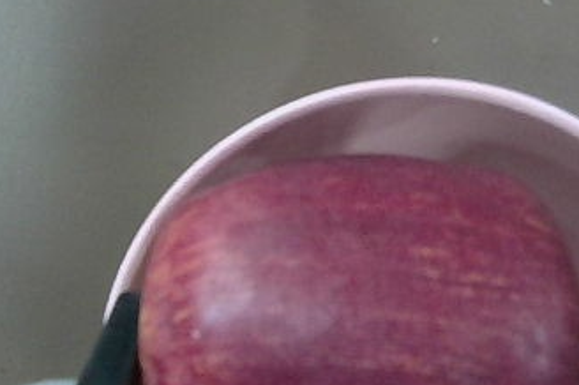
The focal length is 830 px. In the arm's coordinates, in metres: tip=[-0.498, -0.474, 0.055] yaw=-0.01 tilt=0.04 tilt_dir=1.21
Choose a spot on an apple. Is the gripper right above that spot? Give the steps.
Apple: at (364, 325)
Where the gripper would land: (345, 333)
Gap right in the image ~ 0.000 m
Gap up in the image ~ 0.017 m
Image right, in the arm's axes = (cos(yaw), sin(yaw)) = (cos(-0.01), sin(-0.01)) = (1.000, -0.010)
Image up, in the arm's axes = (-sin(yaw), cos(yaw)) = (0.010, 1.000)
Move = gap right * image right + gap up * image up = 0.000 * (1.000, -0.010) + 0.017 * (0.010, 1.000) = (0.000, 0.017) m
New position = tip + move = (-0.498, -0.474) + (0.000, 0.017) = (-0.498, -0.457) m
Length of the move = sqrt(0.000**2 + 0.017**2) = 0.017 m
Lined up (within 0.02 m)? 0.017 < 0.02, so yes
